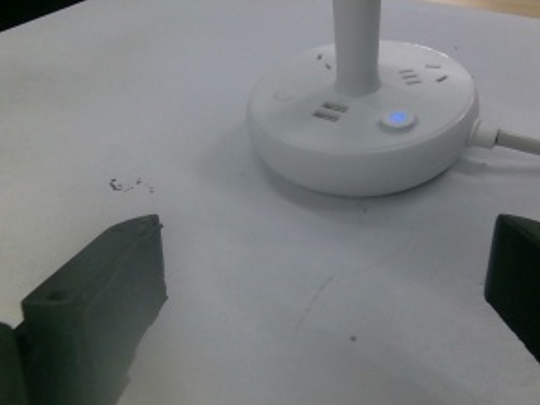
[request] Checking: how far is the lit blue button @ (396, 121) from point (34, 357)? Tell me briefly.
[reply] Close to 6.1 inches.
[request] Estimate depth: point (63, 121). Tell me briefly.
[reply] Estimated at 11.4 inches.
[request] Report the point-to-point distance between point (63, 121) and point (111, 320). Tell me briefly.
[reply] Around 10.3 inches, point to point.
